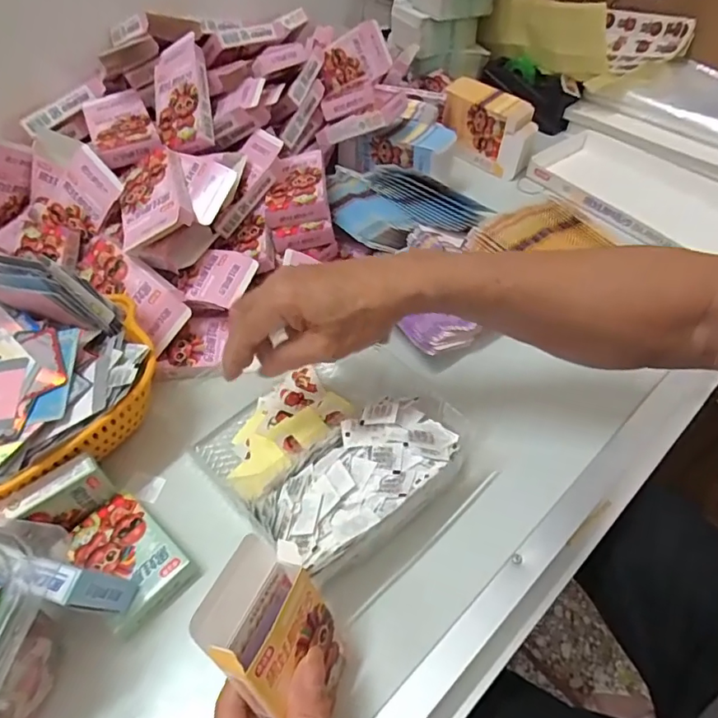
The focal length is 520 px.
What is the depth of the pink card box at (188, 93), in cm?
57.4
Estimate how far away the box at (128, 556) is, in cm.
39.8
